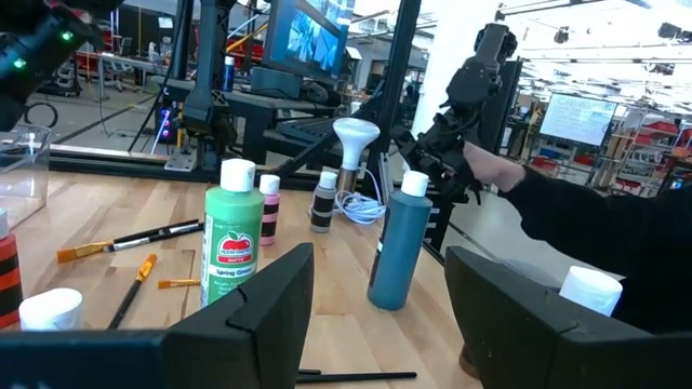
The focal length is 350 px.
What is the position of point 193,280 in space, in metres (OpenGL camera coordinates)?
(-0.176, -0.093, -0.392)

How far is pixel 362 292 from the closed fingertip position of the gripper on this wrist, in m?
0.345

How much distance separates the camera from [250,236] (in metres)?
0.305

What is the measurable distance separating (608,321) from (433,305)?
399mm

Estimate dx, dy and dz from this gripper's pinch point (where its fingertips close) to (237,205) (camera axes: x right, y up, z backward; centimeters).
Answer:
(-10.4, 1.3, -18.4)

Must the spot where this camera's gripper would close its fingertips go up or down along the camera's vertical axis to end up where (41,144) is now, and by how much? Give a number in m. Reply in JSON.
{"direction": "up", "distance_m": 0.092}

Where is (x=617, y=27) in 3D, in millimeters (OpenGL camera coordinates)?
(3055, 1940, -3939)

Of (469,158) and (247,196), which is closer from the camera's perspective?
(247,196)

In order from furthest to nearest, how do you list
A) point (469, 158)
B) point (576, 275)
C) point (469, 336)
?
point (469, 158), point (576, 275), point (469, 336)

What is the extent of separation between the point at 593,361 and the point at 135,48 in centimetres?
429.3

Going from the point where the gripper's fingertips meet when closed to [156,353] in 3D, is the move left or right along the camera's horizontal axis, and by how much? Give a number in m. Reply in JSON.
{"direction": "left", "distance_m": 0.030}

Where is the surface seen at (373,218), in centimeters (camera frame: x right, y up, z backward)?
(4.5, -3.8, -64.8)

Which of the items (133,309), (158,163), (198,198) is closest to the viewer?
(133,309)

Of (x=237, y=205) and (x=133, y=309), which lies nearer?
(x=237, y=205)

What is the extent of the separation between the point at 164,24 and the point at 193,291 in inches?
151.49

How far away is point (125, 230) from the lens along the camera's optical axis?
18.25 inches

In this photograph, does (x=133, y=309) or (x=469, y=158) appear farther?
(x=469, y=158)

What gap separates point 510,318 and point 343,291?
1.228 feet

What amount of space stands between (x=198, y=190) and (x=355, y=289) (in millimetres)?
354

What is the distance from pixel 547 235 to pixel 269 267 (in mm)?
533

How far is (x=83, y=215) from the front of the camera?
0.476m

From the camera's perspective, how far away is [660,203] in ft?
1.570

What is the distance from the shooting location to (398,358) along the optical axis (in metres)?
0.344

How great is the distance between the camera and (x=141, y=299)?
0.353 metres

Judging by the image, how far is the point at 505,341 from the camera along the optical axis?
7.3cm

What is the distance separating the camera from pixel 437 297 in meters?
0.456

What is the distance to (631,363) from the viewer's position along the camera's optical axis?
4.4cm
